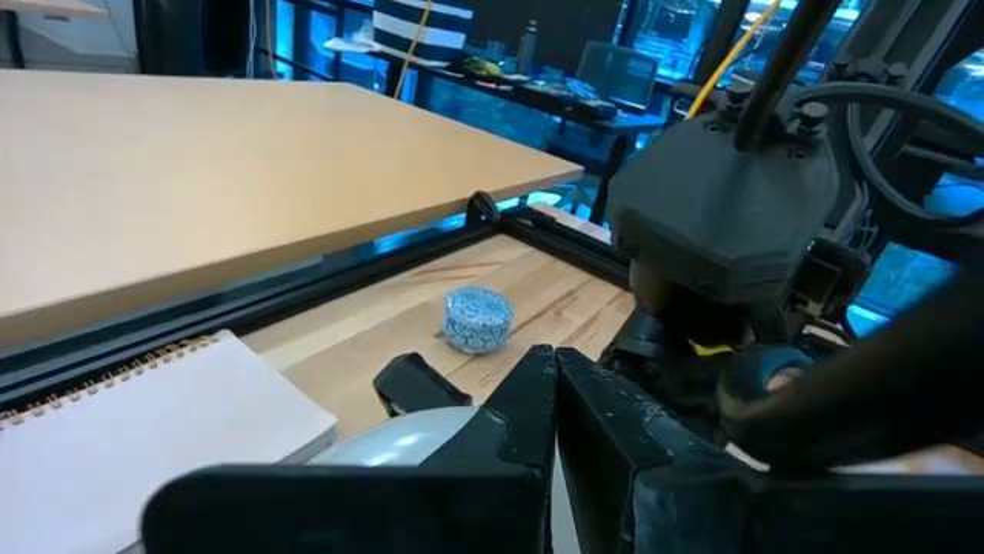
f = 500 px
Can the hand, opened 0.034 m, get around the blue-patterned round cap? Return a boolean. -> False
